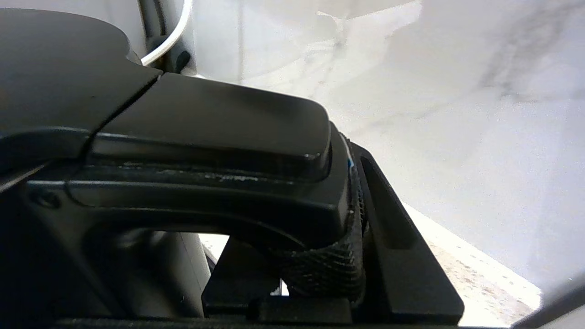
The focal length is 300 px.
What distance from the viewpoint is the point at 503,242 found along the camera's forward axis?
25.6 centimetres

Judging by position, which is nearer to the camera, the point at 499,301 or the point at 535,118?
the point at 535,118

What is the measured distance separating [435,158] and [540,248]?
0.11m

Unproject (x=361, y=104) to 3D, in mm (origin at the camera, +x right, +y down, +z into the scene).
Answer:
(65, -60, 289)

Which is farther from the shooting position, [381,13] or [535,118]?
[381,13]

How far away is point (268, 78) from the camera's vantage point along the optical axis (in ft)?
1.17

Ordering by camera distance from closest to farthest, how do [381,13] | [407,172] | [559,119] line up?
[559,119]
[381,13]
[407,172]

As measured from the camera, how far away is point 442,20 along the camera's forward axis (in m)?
0.21

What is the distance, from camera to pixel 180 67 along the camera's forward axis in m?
0.45

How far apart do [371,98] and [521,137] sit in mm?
121

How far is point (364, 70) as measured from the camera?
271 millimetres

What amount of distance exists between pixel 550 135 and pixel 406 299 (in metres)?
0.21

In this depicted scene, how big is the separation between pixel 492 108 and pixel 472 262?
0.14 meters

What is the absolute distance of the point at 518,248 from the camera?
25.0 cm

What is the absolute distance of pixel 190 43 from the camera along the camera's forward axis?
42.6 centimetres

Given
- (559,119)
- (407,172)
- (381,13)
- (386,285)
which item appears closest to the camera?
(386,285)

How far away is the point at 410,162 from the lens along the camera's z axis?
28.0 centimetres

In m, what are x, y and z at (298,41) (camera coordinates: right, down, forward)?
(0.003, -0.130, 0.306)

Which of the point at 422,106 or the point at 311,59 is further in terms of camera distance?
the point at 311,59

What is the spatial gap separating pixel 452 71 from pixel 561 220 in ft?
0.45

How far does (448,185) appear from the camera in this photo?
0.27 metres

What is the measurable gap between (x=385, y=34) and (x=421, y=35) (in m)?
0.03

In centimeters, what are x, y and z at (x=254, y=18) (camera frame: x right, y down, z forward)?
(-4.6, -16.6, 32.9)
